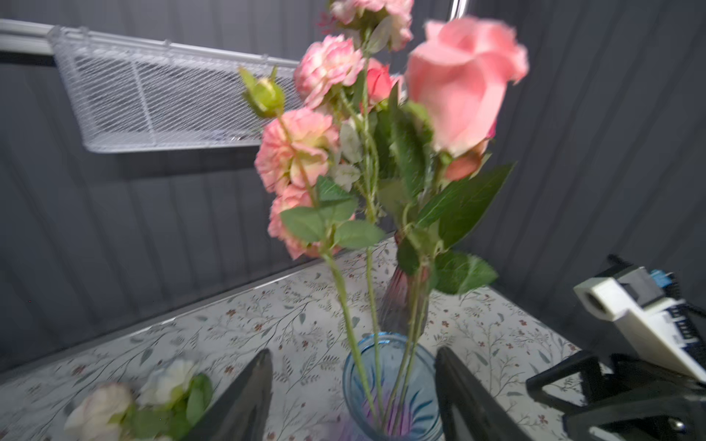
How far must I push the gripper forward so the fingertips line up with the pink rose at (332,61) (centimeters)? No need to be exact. 18
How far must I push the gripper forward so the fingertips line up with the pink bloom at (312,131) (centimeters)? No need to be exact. 15
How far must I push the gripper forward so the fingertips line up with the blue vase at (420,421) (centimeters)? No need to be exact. 7
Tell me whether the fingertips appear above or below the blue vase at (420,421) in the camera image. above
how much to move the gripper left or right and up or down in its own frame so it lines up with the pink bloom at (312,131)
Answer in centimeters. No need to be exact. left 3 and up 6
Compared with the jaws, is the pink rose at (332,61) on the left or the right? left
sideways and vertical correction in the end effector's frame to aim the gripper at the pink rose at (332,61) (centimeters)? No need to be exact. left 1 and up 11
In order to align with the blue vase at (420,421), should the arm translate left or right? right
